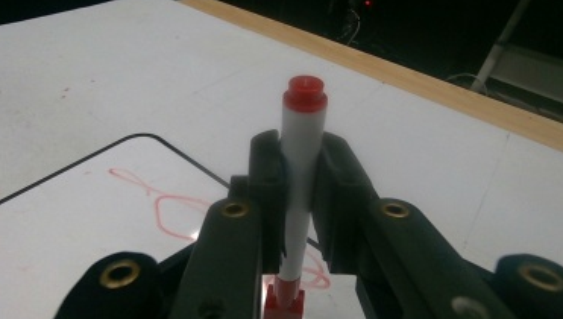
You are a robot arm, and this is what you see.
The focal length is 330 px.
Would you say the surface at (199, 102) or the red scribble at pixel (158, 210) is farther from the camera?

Looks like the surface at (199, 102).

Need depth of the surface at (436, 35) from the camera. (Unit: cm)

Somewhere near 148.4 cm.

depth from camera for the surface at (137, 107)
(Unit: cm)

The surface at (137, 107) sits about 27.4 cm away.

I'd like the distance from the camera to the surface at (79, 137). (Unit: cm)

Estimated at 23.8 cm.

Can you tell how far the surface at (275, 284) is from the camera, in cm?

It's 12.2 cm away.

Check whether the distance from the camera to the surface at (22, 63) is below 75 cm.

yes

